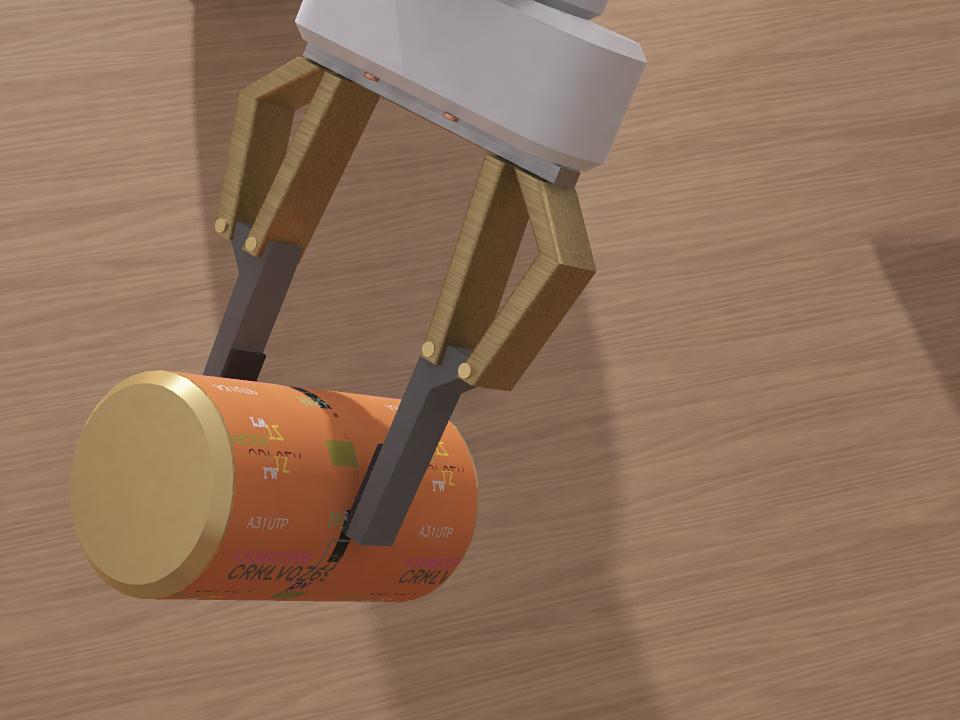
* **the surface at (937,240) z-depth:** 116.9 cm
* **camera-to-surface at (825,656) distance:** 106.3 cm
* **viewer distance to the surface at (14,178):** 104.8 cm
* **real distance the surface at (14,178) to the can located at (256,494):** 43.0 cm
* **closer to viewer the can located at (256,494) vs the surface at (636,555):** the can located at (256,494)
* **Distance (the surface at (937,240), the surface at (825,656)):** 23.3 cm
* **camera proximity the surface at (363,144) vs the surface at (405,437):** the surface at (405,437)
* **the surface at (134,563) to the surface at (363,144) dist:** 46.5 cm
